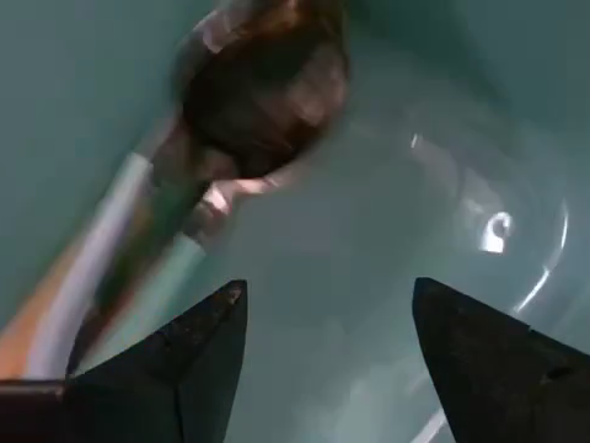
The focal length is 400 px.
> Given 400 millimeters, is point [209, 193] nearer the camera than that? Write 1 for yes and 0 for no.
1
> Quick one: how much further out is point [540, 105] than point [28, 404]? Answer in a sentence.
The extra depth of point [540, 105] over point [28, 404] is 125 millimeters.
> Find the depth of point [483, 148]. Answer in a sentence.
The camera sees point [483, 148] at a depth of 164 millimeters.
> How far away does point [331, 246] sit from the point where this was shot? Answer in a sentence.
The image puts point [331, 246] at a depth of 174 millimeters.
> How much distance separates the camera from point [242, 192]? Answer in a sentence.
Seen from the camera, point [242, 192] lies at a depth of 178 millimeters.
> how far away is point [251, 75] from the camera in this shot
Answer in a sentence.
Measured from the camera, point [251, 75] is 171 millimeters away.
